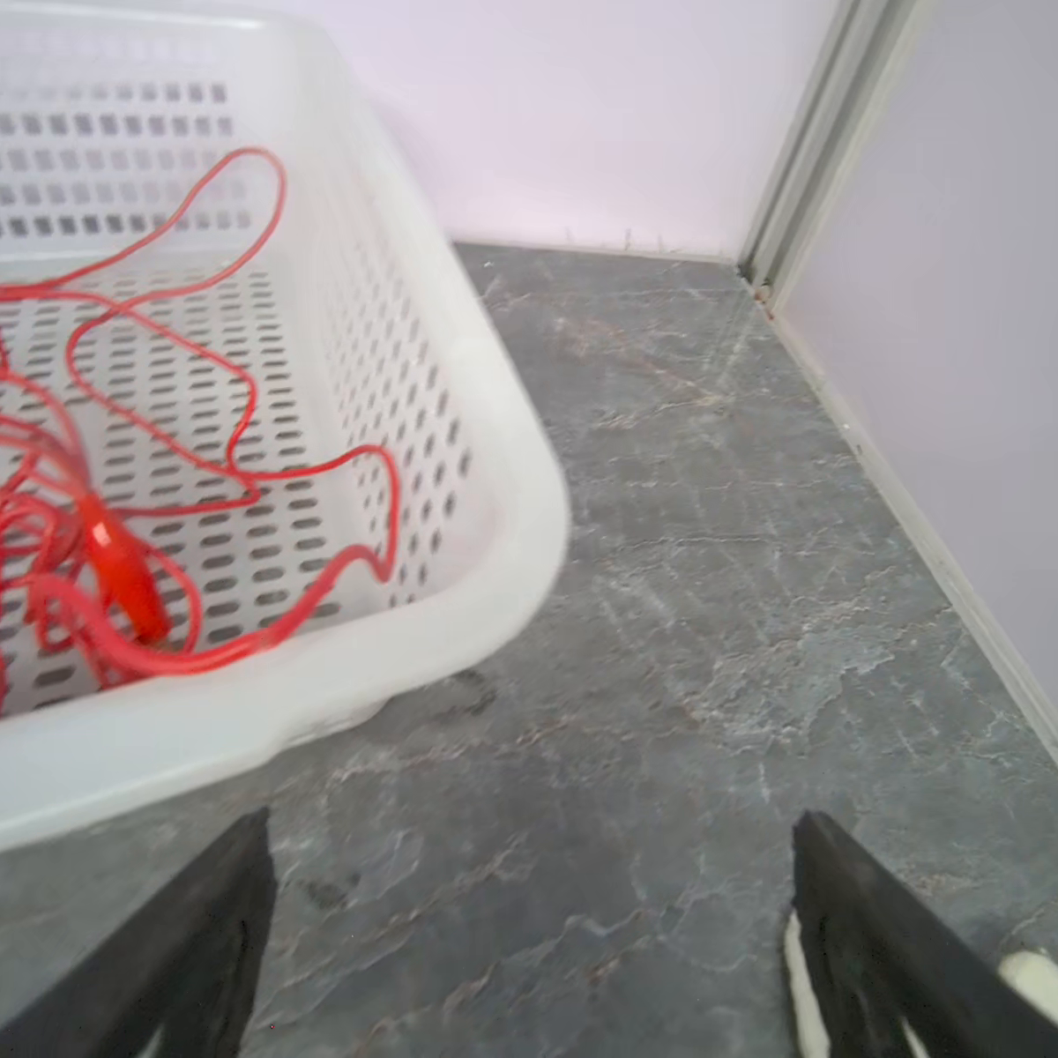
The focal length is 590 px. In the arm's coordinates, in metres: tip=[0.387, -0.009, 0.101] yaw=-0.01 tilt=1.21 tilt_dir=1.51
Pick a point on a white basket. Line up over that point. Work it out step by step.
White basket: pixel (48, 119)
Where the gripper would land: (485, 945)
Error right in the picture ≈ -0.226 m
Error up in the picture ≈ 0.294 m
Picture right, in the arm's axes = (cos(yaw), sin(yaw)) = (cos(-0.01), sin(-0.01)) = (1.000, -0.010)
Picture up, in the arm's axes = (-sin(yaw), cos(yaw)) = (0.010, 1.000)
Move = error right × picture right + error up × picture up = -0.226 × (1.000, -0.010) + 0.294 × (0.010, 1.000) = (-0.223, 0.296) m
Target = tip + move = (0.387, -0.009) + (-0.223, 0.296) = (0.164, 0.287) m
Length of the move = √((-0.223)² + 0.296²) = 0.371 m
Lined up before the move (within 0.02 m)? 0.371 ≥ 0.02, so no
